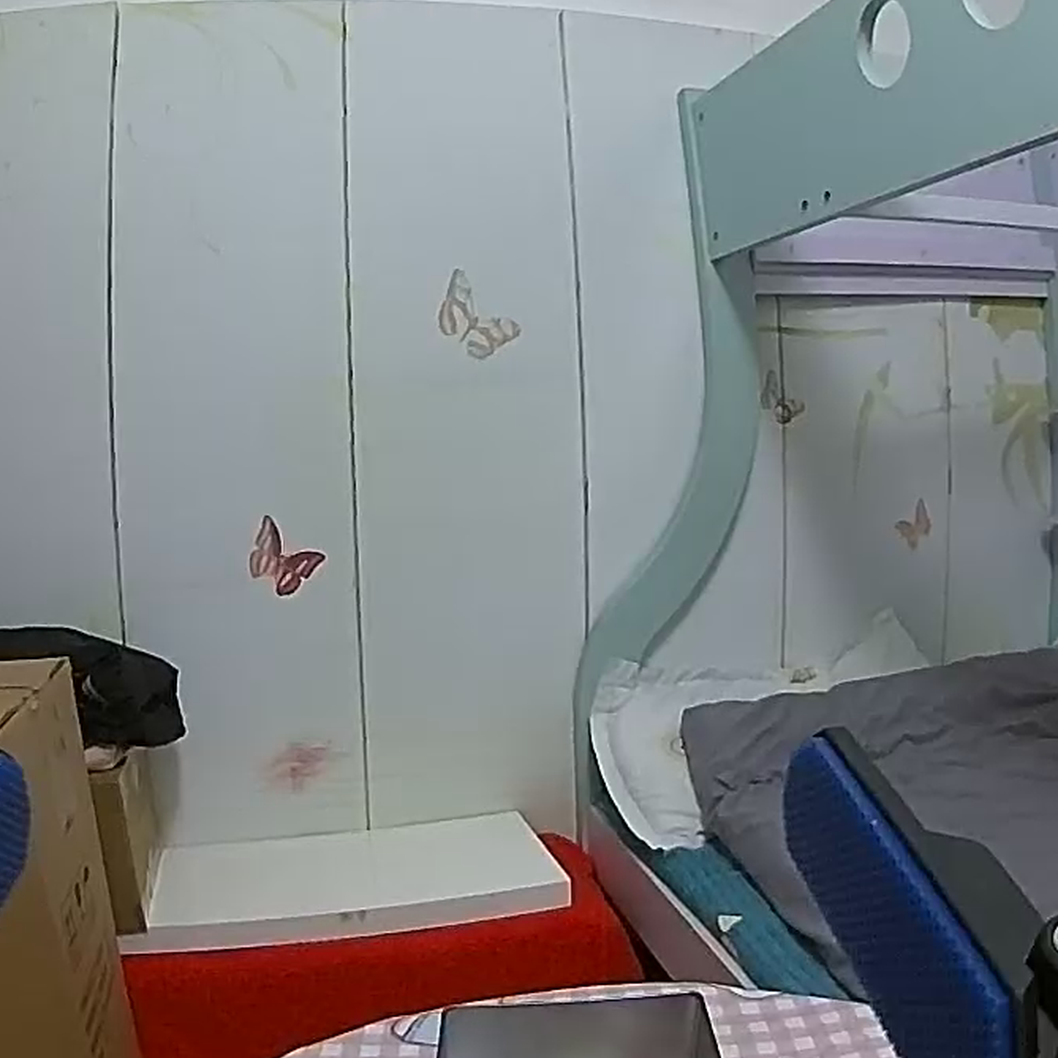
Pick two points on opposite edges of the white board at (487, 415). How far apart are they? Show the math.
Real size ≈ 37.7 cm
Opposite edges: (357, 419), (581, 413)
Apparent size = √((581 - 357)² + (419 - 413)²) = 224 px
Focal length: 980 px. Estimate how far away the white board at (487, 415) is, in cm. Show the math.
Depth = focal length · real size / apparent size = 980 · 37.7 / 224 = 164.9 cm
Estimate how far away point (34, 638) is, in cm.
133.7
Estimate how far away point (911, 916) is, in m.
0.078
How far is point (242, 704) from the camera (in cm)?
157.3
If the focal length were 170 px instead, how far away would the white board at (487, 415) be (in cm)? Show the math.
Depth = focal length · real size / apparent size = 170 · 37.7 / 224 = 28.6 cm
